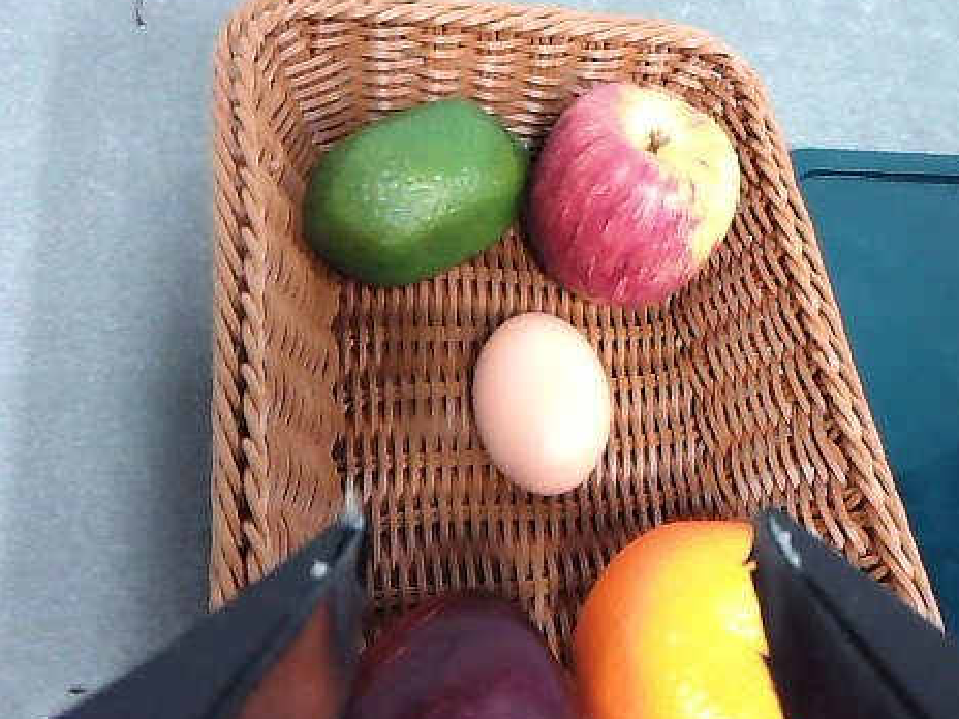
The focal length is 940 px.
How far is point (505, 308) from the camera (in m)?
0.34
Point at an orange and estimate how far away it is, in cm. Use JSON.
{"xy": [678, 697], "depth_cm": 24.0}
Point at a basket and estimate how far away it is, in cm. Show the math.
Position in the image: (339, 372)
Opposite edges: (215, 322), (842, 327)
Apparent span = √((842 - 215)² + (327 - 322)²) = 627 px
Actual span ≈ 19.8 cm
Distance from the camera = focal length × actual span / apparent span = 940 × 19.8 / 627 = 29.7 cm
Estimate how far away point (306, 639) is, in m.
0.10
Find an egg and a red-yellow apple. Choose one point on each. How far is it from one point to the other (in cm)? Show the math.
Egg: at (540, 379), depth ≈ 29.6 cm
Red-yellow apple: at (637, 172), depth ≈ 30.1 cm
Difference across the image ≈ 7.3 cm
Depth difference = 30.1 - 29.6 = 0.5 cm
Straight-line distance = √(difference across the image² + depth difference²) = √(7.3² + 0.5²) = 7.3 cm
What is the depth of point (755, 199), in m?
0.34
